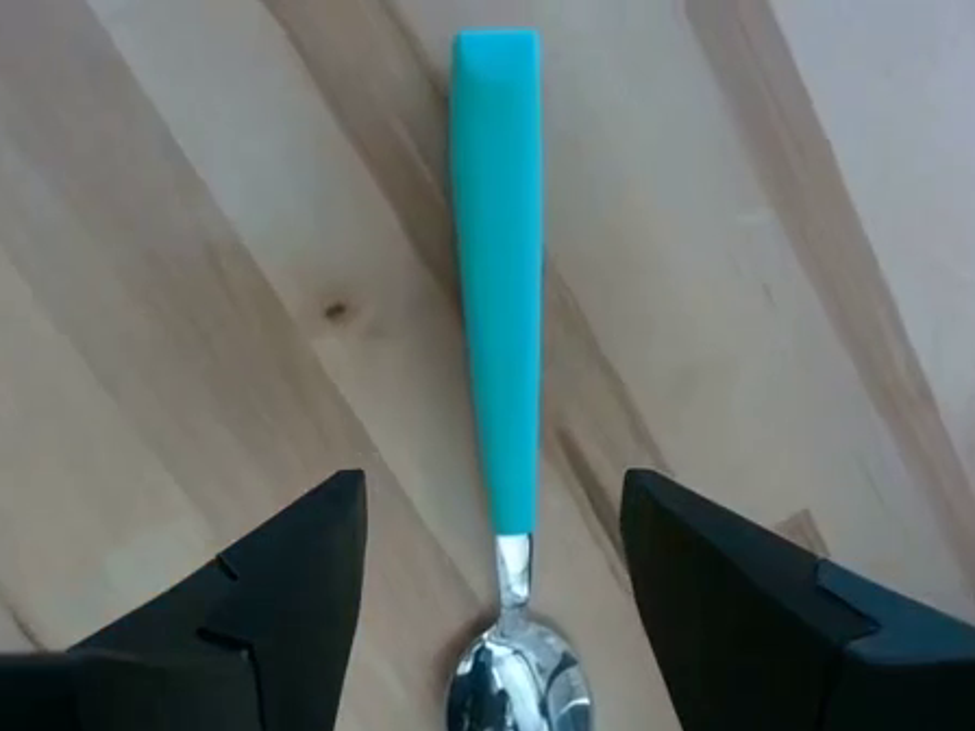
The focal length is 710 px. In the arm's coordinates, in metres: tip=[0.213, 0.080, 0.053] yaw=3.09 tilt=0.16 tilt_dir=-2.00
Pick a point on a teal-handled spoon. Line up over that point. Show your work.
Teal-handled spoon: at (497, 414)
Where the gripper would land: (478, 420)
Gap right in the picture ≈ 0.004 m
Gap up in the picture ≈ 0.002 m
Picture right, in the arm's axes = (cos(yaw), sin(yaw)) = (cos(3.09), sin(3.09)) = (-0.999, 0.052)
Picture up, in the arm's axes = (-sin(yaw), cos(yaw)) = (-0.052, -0.999)
Move = gap right · picture right + gap up · picture up = 0.004 · (-0.999, 0.052) + 0.002 · (-0.052, -0.999) = (-0.004, -0.002) m
Goal = tip + move = (0.213, 0.080) + (-0.004, -0.002) = (0.209, 0.078) m
Distance to move = √((-0.004)² + (-0.002)²) = 0.004 m
Lined up to begin with (within 0.02 m)? 0.004 < 0.02, so yes
